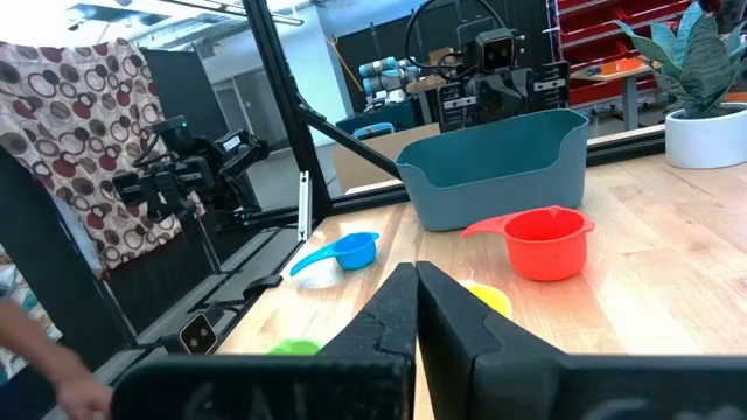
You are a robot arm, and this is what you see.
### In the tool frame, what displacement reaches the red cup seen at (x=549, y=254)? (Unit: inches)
Go 6.5in to the right, 4.6in down and 9.6in forward.

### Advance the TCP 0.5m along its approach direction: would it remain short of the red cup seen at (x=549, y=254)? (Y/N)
N.

